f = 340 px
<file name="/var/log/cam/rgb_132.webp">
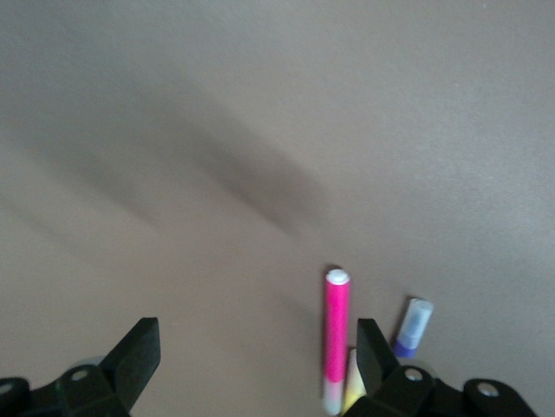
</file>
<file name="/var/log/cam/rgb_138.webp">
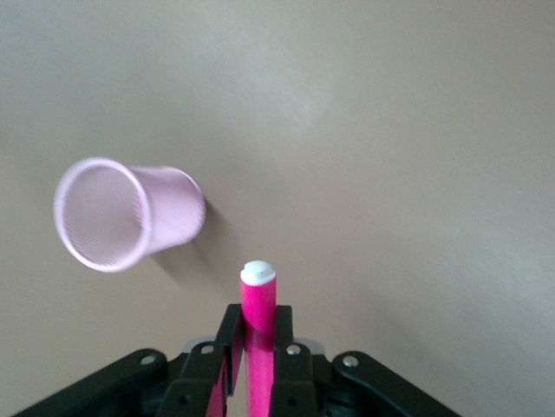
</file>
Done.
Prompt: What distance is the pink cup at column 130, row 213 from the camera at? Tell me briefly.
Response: Somewhere near 35.5 centimetres.

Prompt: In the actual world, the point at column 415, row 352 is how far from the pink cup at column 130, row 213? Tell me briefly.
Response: Approximately 31.5 centimetres.

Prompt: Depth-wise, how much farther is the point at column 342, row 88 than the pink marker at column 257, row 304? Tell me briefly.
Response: Around 16.4 centimetres deeper.

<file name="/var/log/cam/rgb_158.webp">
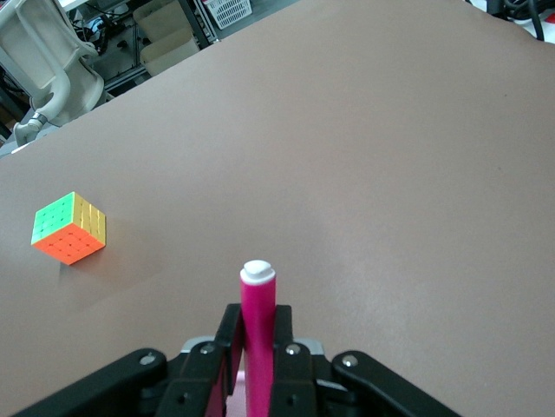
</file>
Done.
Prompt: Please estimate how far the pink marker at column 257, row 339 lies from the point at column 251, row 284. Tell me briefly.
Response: ~2.6 centimetres

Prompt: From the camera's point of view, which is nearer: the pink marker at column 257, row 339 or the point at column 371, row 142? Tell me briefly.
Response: The closer one is the pink marker at column 257, row 339.

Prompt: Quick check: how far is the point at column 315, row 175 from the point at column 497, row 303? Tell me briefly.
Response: Close to 22.2 centimetres.

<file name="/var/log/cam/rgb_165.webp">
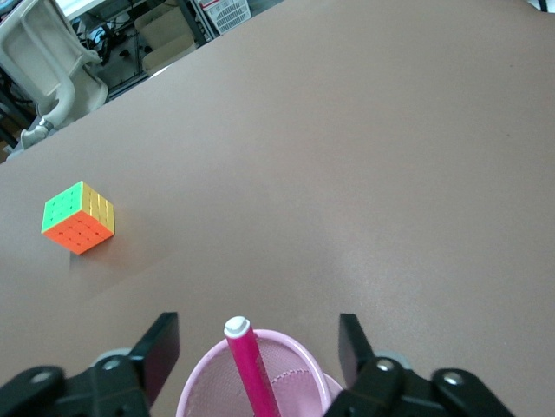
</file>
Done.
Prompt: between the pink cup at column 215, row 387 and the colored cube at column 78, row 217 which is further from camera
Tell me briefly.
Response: That would be the colored cube.

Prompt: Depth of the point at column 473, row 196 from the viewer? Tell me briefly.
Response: Its depth is about 30.4 centimetres.

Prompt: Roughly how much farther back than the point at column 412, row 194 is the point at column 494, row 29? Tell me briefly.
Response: The point at column 494, row 29 is farther by 9.0 centimetres.

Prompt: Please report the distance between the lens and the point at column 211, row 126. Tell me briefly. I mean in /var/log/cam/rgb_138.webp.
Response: Around 33.9 centimetres.

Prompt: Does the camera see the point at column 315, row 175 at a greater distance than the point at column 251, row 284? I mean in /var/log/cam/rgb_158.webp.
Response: Yes

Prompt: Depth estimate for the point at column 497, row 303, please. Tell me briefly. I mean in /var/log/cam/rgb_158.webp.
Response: It's 26.5 centimetres away.

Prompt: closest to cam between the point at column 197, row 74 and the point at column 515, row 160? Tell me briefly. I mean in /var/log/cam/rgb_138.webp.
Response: Looks like the point at column 515, row 160.

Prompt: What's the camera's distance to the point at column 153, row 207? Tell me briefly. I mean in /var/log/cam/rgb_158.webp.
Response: Its depth is about 46.4 centimetres.

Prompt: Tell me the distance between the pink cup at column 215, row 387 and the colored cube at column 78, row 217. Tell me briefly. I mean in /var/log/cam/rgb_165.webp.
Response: About 30.7 centimetres.

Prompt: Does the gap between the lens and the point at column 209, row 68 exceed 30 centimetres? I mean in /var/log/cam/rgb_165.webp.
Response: Yes

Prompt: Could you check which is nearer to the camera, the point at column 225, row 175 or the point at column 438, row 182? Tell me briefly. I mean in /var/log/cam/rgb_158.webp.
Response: The point at column 438, row 182 is closer to the camera.

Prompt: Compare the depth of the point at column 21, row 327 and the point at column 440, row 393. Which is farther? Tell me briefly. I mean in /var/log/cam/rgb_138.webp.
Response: The more distant is the point at column 21, row 327.

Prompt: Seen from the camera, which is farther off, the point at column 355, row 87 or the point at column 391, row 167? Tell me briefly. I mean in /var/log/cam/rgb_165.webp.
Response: The point at column 355, row 87, it's more distant.

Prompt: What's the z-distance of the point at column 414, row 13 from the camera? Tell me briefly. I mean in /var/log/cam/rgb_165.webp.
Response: Estimated at 49.8 centimetres.

